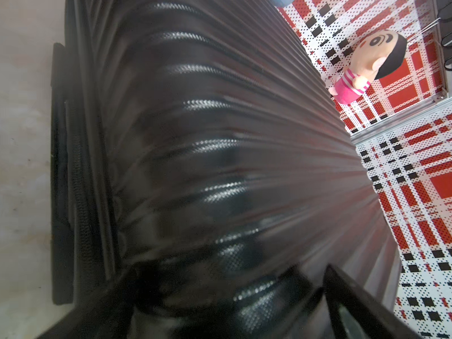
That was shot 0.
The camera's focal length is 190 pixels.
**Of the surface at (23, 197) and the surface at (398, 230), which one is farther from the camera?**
surface at (398, 230)

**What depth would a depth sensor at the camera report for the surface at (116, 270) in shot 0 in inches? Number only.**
4.2

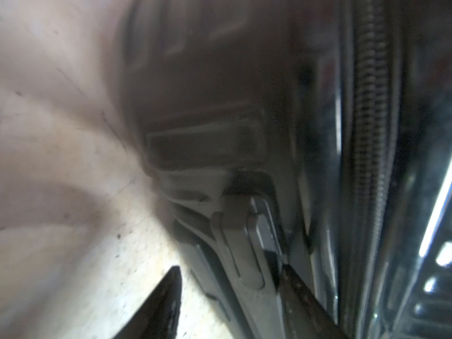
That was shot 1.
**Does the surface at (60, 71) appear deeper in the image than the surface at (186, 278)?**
No

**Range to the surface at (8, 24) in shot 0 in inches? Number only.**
9.1

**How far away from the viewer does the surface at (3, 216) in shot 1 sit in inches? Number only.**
2.7

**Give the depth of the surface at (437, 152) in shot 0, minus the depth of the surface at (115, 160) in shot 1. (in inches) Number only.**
19.3

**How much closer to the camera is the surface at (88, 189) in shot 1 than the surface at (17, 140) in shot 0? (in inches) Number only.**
4.1

